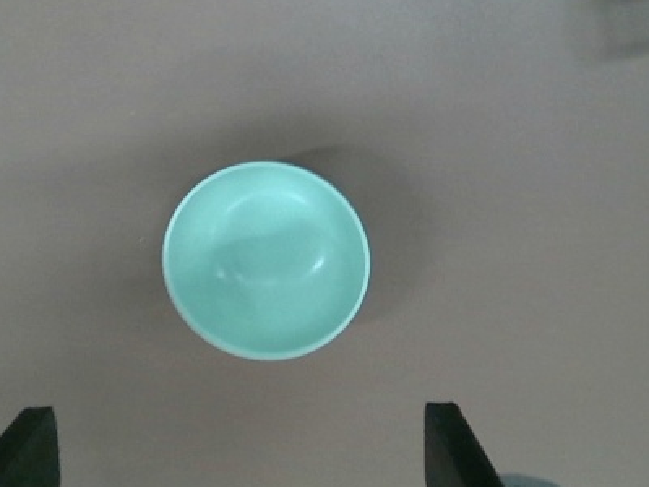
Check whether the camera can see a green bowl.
yes
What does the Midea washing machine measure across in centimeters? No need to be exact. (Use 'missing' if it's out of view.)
missing
